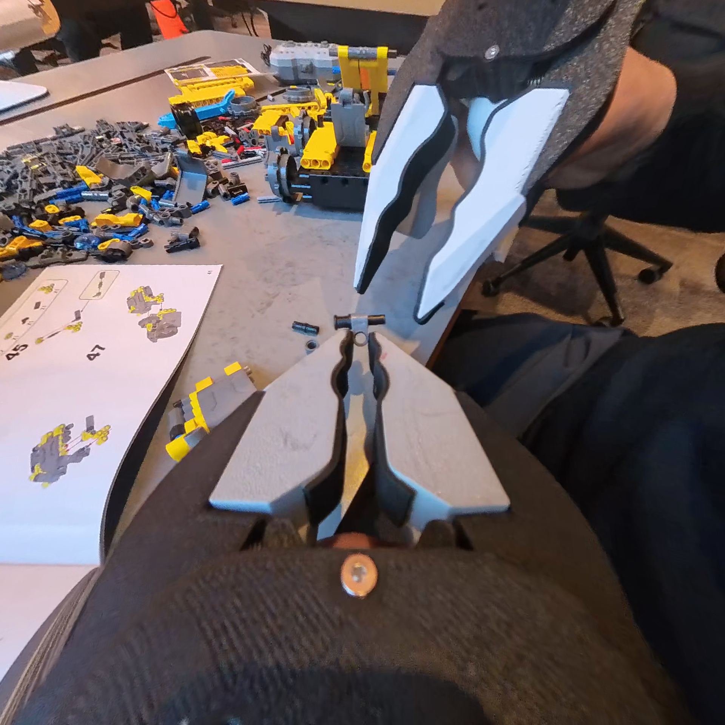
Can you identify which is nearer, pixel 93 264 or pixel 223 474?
pixel 223 474

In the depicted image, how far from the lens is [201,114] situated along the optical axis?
0.369 metres

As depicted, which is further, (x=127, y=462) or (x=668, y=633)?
(x=127, y=462)

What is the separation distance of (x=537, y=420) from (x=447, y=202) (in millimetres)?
199

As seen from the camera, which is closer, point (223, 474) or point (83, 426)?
point (223, 474)

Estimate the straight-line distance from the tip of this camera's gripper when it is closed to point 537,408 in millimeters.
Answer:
182

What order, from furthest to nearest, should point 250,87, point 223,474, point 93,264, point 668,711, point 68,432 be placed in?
point 250,87
point 93,264
point 68,432
point 223,474
point 668,711

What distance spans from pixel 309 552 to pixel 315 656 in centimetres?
1.4

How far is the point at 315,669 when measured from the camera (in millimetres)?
41

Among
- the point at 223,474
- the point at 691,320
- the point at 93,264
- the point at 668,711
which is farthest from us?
the point at 691,320

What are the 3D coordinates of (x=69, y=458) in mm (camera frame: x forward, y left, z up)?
(130, 126, -41)

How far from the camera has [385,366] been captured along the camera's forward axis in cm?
10.6

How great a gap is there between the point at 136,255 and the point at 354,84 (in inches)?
9.35

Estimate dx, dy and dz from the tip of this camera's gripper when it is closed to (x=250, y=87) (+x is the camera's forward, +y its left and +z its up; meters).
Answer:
(0.254, 0.149, 0.353)

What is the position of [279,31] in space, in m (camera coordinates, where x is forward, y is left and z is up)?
(0.680, 0.185, 0.739)

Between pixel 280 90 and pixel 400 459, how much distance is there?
0.549 m

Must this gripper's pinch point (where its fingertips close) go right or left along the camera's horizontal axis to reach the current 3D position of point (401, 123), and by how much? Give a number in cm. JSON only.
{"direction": "right", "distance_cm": 2.0}

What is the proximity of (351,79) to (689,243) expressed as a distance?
174.8 centimetres

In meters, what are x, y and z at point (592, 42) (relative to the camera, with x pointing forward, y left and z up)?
(0.113, -0.086, 0.119)

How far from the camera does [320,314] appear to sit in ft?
0.640

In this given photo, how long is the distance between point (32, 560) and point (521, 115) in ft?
0.862

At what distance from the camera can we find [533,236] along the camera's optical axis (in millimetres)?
1319

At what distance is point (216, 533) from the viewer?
5.9 centimetres

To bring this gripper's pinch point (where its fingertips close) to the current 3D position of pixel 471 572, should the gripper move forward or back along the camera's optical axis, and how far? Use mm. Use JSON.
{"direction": "back", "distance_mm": 102}

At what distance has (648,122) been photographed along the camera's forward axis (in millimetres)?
156

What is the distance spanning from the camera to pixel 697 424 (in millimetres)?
120

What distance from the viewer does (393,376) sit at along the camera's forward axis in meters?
0.102
